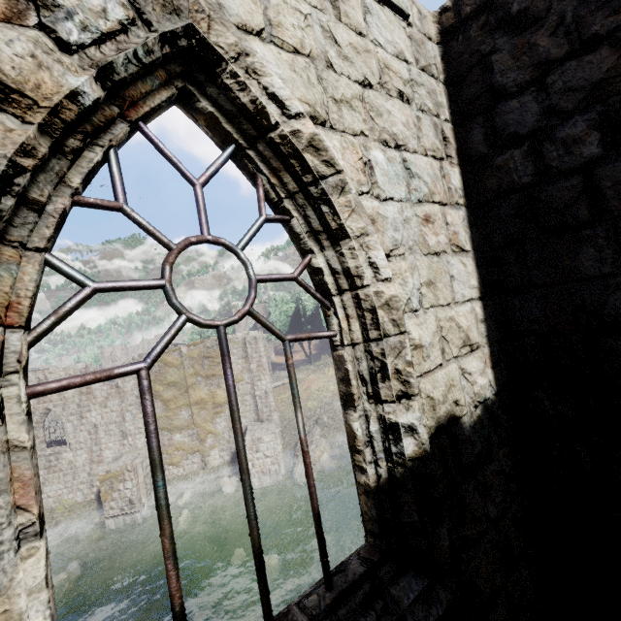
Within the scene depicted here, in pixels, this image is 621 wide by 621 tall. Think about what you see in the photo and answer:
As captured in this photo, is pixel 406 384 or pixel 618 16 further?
pixel 618 16

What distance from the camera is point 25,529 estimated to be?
3.29 feet

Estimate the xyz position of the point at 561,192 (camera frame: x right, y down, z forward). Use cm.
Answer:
(198, -93, 246)

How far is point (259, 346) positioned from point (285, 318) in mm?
17944

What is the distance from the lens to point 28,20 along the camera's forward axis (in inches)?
42.9

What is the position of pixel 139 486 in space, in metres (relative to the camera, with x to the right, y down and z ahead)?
(-11.24, 11.56, 20.38)

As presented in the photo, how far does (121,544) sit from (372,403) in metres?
23.6

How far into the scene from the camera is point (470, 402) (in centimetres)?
239

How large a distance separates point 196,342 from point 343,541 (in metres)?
16.4

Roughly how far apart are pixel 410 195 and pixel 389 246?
554 millimetres

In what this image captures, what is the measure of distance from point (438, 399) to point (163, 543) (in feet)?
5.78

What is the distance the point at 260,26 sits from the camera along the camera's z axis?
1.72 m

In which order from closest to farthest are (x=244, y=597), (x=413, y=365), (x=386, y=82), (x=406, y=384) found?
1. (x=406, y=384)
2. (x=413, y=365)
3. (x=386, y=82)
4. (x=244, y=597)

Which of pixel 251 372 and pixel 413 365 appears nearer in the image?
pixel 413 365

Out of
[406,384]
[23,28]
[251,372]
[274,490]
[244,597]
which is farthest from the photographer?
[251,372]

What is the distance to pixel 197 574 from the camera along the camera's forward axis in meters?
14.9

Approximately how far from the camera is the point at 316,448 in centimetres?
2091

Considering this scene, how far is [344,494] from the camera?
58.2 ft

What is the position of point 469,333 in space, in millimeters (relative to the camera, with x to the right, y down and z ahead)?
(1297, 186, 2539)

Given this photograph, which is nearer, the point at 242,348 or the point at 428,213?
the point at 428,213

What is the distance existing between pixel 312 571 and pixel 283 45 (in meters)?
17.2

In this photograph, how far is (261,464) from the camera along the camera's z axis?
68.1 feet

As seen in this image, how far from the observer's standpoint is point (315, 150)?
1.76 m
